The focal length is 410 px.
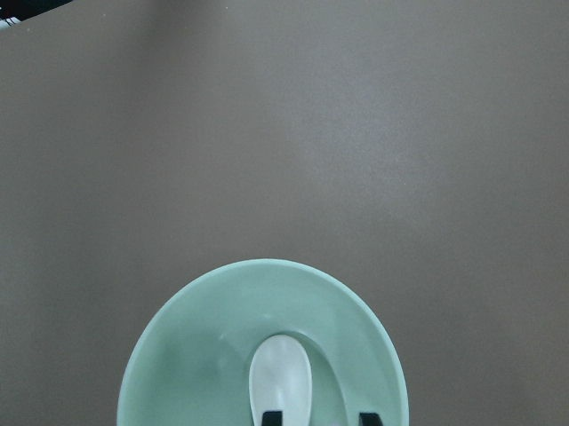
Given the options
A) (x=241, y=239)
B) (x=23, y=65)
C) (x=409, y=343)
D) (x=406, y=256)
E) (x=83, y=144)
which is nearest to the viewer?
(x=409, y=343)

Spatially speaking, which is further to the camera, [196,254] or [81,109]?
[81,109]

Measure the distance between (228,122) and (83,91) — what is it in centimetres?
14.7

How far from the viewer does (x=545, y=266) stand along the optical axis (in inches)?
9.81

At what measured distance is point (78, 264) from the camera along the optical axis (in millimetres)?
297

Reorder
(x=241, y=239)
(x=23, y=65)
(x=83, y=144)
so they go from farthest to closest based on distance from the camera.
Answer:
(x=23, y=65) > (x=83, y=144) > (x=241, y=239)

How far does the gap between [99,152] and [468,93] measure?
296 mm

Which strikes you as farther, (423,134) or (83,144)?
(83,144)

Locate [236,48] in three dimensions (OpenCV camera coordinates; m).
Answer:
(-0.044, -0.146, 0.368)

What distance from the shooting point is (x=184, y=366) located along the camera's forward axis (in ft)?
0.745

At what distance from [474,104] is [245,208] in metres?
0.187

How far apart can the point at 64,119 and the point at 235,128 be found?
158 mm

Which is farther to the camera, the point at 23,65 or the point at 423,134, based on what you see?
the point at 23,65

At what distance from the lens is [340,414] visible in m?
0.224

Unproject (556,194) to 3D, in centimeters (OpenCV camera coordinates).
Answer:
(17.7, -1.1, 26.7)

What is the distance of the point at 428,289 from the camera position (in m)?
0.253

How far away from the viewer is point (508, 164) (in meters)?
0.282

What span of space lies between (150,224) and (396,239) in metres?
0.176

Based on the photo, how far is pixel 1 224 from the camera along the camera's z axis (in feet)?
1.057

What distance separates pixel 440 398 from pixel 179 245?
7.52 inches

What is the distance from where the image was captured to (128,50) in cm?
38.7

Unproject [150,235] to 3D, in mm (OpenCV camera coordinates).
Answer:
(-98, 17, 298)

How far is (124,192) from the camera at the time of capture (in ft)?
1.045
